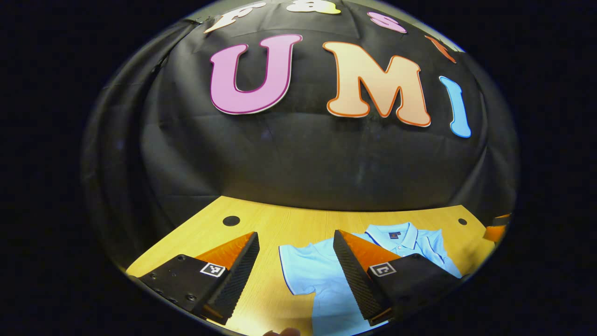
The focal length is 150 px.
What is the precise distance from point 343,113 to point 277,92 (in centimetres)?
17.6

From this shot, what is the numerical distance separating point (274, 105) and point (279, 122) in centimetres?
5.2

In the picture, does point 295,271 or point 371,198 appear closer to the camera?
point 295,271

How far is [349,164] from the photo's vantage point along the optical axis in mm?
374

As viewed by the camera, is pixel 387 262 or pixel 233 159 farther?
pixel 233 159

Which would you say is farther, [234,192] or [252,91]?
[234,192]

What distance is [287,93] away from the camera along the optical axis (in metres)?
0.329

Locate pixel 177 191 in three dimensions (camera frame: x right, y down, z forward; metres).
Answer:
(-0.486, 0.094, 0.445)

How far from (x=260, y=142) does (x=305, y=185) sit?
0.182 m

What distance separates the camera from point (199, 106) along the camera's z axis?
1.193ft

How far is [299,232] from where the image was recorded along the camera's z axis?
1.090 ft

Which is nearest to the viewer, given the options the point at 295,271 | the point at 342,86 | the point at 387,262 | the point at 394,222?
the point at 387,262

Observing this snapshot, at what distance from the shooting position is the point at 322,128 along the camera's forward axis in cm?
35.0

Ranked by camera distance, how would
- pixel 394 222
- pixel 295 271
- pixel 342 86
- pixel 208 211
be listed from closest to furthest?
pixel 295 271 → pixel 342 86 → pixel 394 222 → pixel 208 211

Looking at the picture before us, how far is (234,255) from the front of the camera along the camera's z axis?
0.088 meters

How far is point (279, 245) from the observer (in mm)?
279

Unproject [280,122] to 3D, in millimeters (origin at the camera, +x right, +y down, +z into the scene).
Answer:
(-47, -138, 357)

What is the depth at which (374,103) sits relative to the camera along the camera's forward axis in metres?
0.309

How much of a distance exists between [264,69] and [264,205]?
0.457 m

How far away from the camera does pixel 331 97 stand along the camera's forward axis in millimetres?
321

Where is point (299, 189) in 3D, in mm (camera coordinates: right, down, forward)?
(3, 62, 423)

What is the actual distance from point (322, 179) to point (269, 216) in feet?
0.614

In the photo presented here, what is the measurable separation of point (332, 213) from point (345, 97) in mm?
360
